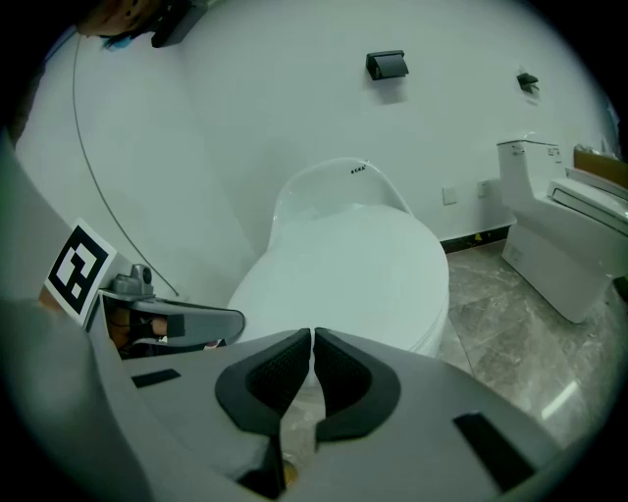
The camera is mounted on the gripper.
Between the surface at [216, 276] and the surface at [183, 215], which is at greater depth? the surface at [216, 276]
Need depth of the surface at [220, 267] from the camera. 77.8 centimetres
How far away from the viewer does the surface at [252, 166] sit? 74.7 centimetres
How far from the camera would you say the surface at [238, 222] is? 94.2 centimetres
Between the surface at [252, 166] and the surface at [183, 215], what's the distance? 46.2 centimetres
